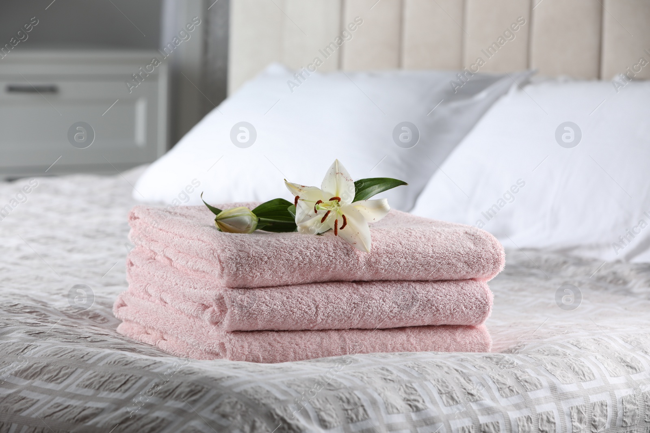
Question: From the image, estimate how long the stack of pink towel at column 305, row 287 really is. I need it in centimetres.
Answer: ~36.6cm

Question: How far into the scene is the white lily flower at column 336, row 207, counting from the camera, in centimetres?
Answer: ~98.7cm

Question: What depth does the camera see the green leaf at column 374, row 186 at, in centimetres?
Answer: ~105.1cm

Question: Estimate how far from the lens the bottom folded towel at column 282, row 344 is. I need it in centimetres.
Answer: ~95.6cm

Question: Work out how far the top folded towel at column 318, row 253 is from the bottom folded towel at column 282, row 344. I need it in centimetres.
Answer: ~9.5cm

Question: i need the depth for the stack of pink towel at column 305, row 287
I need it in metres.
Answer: ~0.957m

